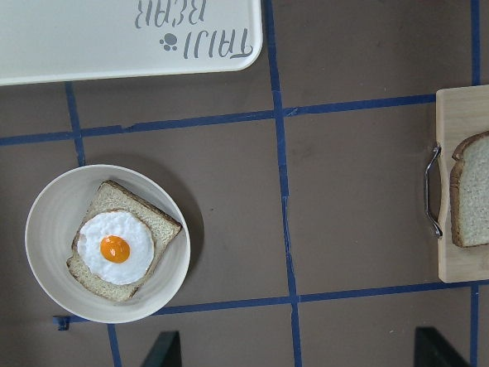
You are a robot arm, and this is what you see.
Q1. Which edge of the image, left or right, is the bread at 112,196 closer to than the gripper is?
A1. left

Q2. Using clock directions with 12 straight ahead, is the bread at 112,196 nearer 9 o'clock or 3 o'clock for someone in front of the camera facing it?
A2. 3 o'clock

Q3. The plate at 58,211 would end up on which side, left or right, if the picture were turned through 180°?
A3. right

